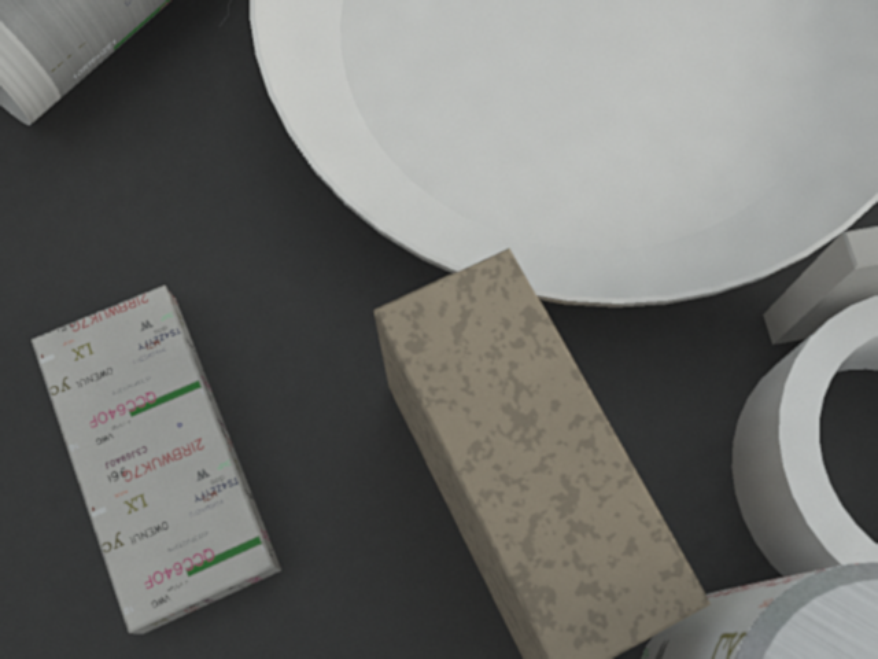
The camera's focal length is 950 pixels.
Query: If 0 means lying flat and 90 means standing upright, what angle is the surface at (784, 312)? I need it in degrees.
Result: 90
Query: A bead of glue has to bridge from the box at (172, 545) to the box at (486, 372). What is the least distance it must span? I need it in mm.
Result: 58
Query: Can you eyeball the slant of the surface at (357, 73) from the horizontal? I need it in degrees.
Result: 0
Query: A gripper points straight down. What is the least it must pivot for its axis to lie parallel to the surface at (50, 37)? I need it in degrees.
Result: 28
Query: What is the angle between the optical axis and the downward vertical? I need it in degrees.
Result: 19
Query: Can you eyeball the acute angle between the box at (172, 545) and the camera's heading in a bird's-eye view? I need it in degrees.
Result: 24
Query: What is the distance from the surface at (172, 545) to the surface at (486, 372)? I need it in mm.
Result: 124
